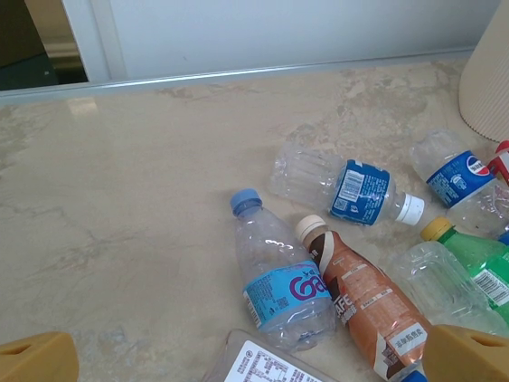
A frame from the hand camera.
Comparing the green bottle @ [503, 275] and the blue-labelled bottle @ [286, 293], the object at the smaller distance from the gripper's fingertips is the blue-labelled bottle.
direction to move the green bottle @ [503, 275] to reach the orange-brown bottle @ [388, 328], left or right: left
